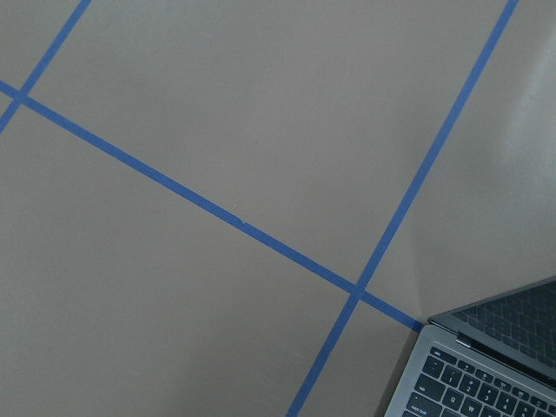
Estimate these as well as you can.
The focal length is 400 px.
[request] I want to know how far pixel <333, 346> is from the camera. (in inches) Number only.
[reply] 15.5
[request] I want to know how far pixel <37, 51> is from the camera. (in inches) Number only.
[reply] 16.9
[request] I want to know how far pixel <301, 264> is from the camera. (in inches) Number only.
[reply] 15.9
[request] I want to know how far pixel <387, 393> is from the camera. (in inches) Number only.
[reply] 15.3
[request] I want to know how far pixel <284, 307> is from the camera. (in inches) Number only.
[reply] 15.7
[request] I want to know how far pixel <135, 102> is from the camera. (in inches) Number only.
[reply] 16.6
